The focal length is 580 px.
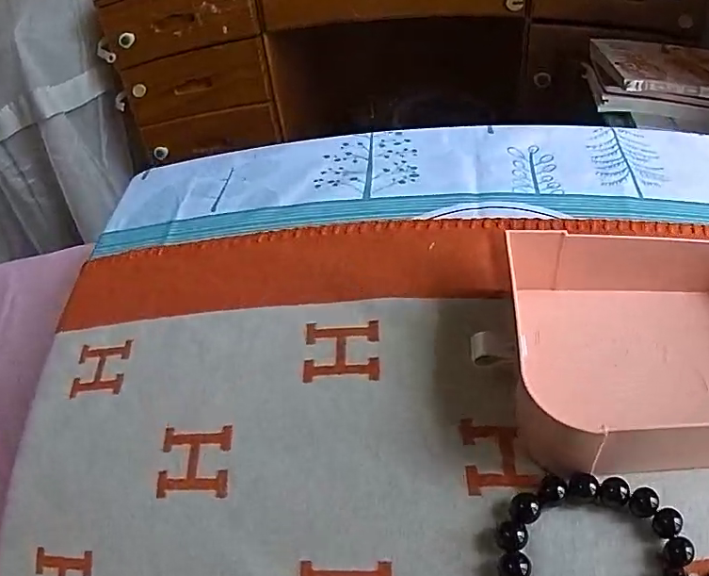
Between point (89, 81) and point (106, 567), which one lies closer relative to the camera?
point (106, 567)

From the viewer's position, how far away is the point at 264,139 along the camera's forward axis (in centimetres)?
124.1

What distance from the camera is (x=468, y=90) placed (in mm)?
1369

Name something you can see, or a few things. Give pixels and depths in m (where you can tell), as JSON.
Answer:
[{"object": "peach box", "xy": [665, 353], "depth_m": 0.296}, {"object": "black bead bracelet", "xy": [593, 568]}, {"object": "blanket", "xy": [247, 476], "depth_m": 0.293}]

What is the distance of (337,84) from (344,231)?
107.8 centimetres

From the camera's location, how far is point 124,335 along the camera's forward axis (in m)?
0.39

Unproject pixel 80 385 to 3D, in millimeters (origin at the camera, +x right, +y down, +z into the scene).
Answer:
(-192, 53, 366)

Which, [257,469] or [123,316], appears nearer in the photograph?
[257,469]

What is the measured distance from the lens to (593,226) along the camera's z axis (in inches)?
14.91

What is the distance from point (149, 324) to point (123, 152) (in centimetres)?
111.4

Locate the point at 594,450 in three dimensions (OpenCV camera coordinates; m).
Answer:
(0.107, 0.071, 0.236)

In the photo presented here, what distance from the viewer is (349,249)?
399 millimetres

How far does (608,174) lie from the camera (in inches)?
16.75

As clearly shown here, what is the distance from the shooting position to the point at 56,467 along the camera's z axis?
1.066ft

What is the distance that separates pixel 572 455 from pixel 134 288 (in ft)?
1.08

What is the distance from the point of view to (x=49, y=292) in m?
0.65

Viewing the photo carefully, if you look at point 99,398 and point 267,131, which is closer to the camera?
point 99,398

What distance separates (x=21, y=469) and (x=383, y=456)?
24.8 centimetres
